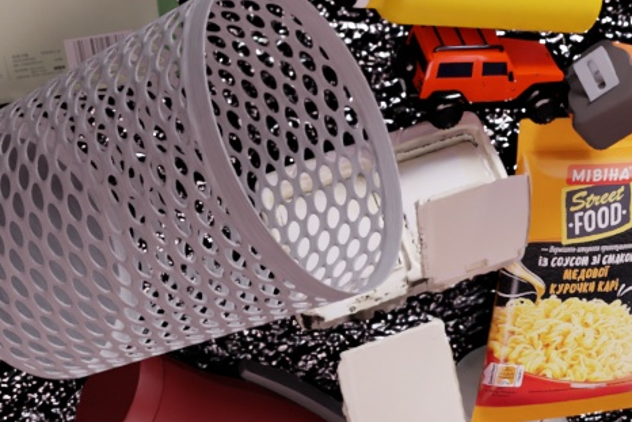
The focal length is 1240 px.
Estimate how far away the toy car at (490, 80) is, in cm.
70.1
